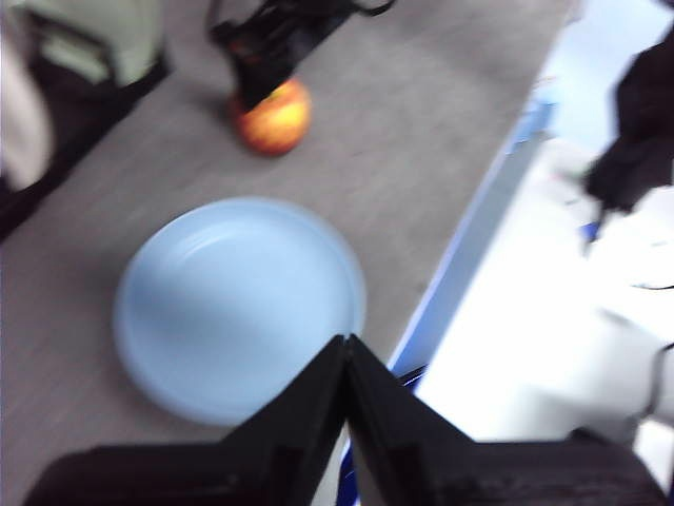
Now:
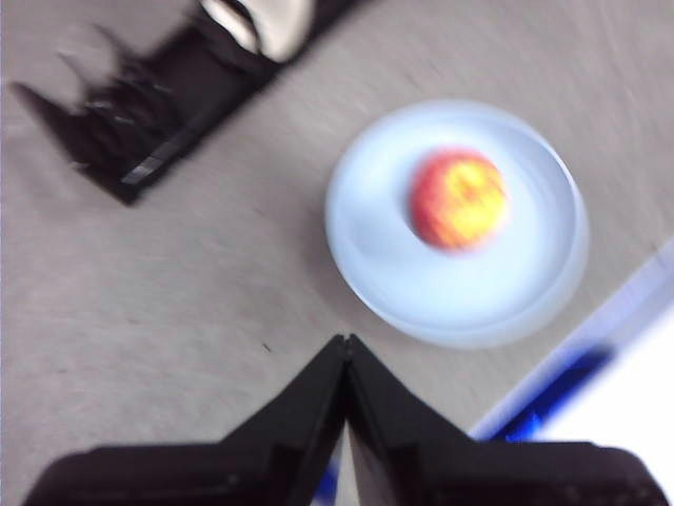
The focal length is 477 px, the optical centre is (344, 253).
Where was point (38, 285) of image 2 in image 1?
out of view
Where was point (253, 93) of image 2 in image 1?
[6, 223]
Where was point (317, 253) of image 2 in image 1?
[112, 377]
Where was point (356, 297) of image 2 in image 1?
[165, 411]
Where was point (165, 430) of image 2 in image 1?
out of view
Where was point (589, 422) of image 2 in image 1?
hidden
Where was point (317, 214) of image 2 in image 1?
[105, 335]
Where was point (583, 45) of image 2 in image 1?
[324, 132]
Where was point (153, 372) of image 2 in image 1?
out of view
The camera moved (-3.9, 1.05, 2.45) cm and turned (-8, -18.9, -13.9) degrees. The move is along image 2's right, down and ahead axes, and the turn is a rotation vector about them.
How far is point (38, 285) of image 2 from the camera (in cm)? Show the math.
Same point in image 1: out of view, so can't triangulate
Depth ≈ 44.4 cm
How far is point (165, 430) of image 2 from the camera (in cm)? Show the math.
Same point in image 1: out of view, so can't triangulate
Depth ≈ 38.8 cm
